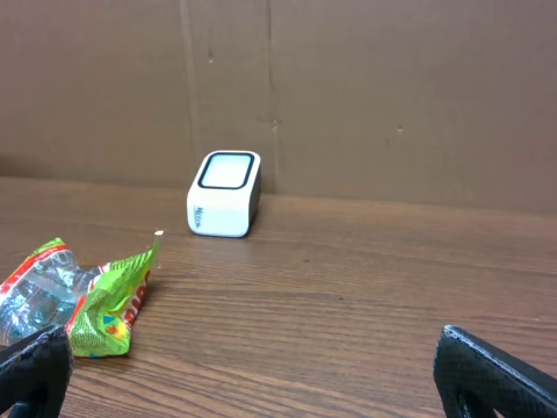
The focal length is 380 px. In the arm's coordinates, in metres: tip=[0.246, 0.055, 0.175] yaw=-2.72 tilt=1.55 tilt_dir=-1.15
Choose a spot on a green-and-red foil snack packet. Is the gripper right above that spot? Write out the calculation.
Green-and-red foil snack packet: pixel (59, 294)
Where the gripper would land: below the image
Error right in the image ≈ -0.197 m
Error up in the image ≈ 0.225 m
Image right, in the arm's axes = (cos(yaw), sin(yaw)) = (cos(-2.72), sin(-2.72)) = (-0.912, -0.409)
Image up, in the arm's axes = (-sin(yaw), cos(yaw)) = (0.409, -0.912)
Move = error right * image right + error up * image up = -0.197 * (-0.912, -0.409) + 0.225 * (0.409, -0.912) = (0.272, -0.125) m
New position = tip + move = (0.246, 0.055) + (0.272, -0.125) = (0.518, -0.070) m
Distance to move = sqrt(0.272^2 + (-0.125)^2) = 0.299 m
Lined up (within 0.02 m)? 0.299 >= 0.02, so no
